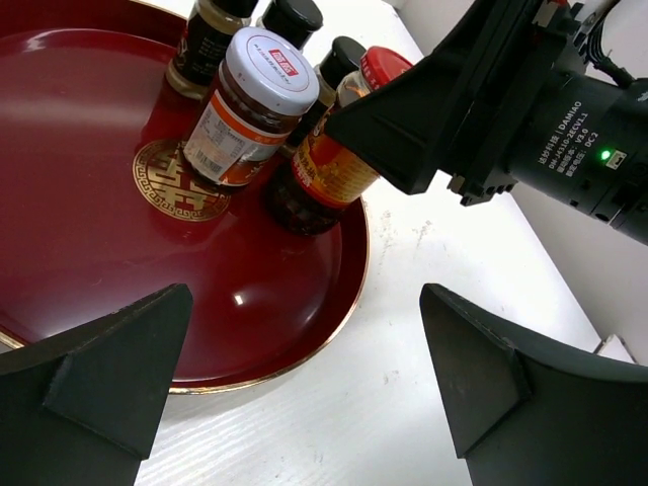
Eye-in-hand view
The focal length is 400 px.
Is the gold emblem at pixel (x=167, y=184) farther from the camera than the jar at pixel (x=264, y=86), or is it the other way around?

gold emblem

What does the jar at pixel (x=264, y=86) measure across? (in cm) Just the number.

5.4

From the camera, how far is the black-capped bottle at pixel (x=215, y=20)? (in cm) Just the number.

26.7

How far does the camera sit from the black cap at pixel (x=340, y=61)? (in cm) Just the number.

28.0

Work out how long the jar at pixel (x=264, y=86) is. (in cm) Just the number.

10.6

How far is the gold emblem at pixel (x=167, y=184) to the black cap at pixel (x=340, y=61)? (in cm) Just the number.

15.0

